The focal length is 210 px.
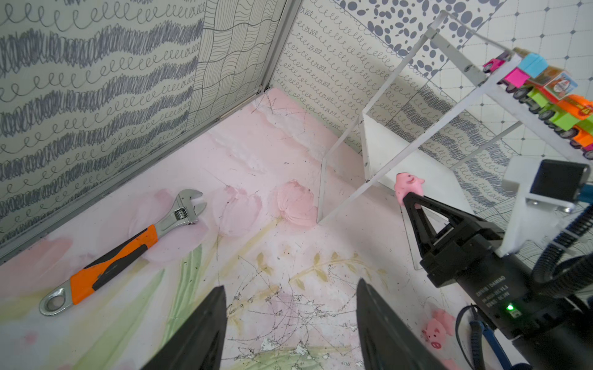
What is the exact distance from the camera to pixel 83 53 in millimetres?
211

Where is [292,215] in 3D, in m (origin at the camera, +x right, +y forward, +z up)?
(0.001, 0.431, -0.068)

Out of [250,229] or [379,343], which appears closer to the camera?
[379,343]

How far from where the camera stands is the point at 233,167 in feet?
1.399

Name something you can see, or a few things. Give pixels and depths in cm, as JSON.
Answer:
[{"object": "orange-handled wrench", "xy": [118, 253], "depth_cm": 25.5}]

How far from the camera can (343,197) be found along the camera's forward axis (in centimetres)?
53.6

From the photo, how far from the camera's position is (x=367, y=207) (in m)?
0.561

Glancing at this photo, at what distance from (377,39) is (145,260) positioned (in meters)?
0.657

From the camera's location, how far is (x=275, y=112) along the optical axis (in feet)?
1.981

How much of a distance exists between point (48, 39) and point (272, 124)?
0.415 m

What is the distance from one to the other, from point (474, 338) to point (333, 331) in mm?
375

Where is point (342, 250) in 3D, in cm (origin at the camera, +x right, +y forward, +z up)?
(10.6, 44.0, -14.0)

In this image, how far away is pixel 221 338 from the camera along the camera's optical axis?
90 millimetres

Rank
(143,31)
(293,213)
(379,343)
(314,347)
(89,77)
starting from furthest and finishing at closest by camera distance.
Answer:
(293,213) → (314,347) → (143,31) → (89,77) → (379,343)

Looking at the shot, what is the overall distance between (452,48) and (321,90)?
41.4 cm

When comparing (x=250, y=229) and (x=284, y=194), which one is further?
(x=284, y=194)

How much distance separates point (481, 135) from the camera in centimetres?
56.3

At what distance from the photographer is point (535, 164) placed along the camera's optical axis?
0.183 meters
